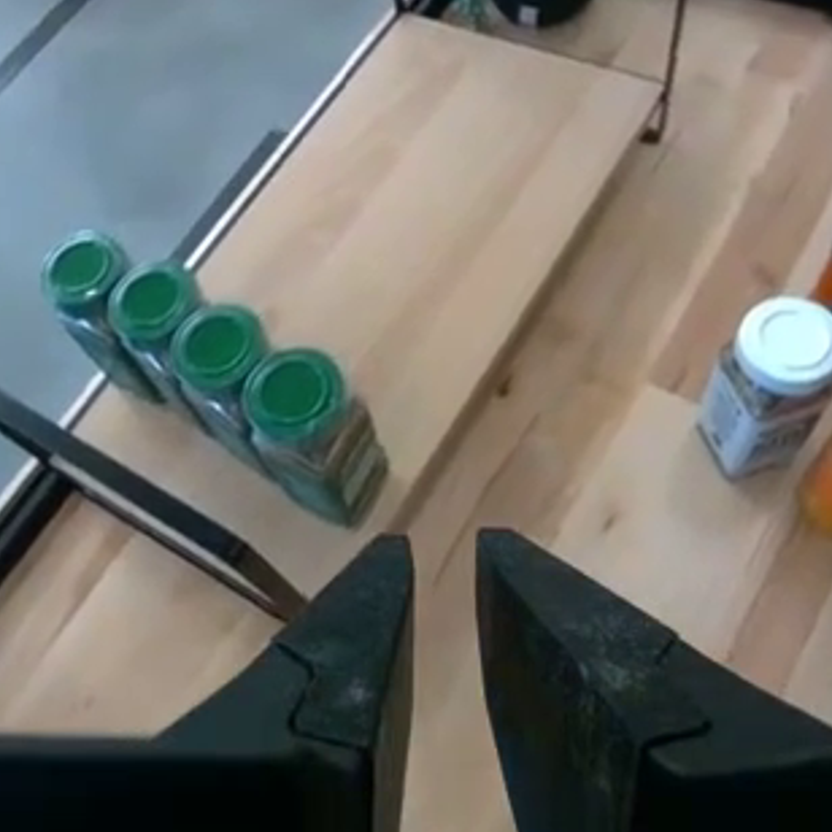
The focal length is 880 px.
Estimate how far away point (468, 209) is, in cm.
53.5
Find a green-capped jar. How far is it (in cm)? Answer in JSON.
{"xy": [222, 341], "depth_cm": 39.1}
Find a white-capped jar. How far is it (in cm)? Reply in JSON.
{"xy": [782, 360], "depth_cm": 38.7}
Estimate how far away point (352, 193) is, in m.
0.56
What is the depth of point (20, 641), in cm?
50.9
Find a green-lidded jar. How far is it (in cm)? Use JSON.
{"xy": [312, 430], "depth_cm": 36.5}
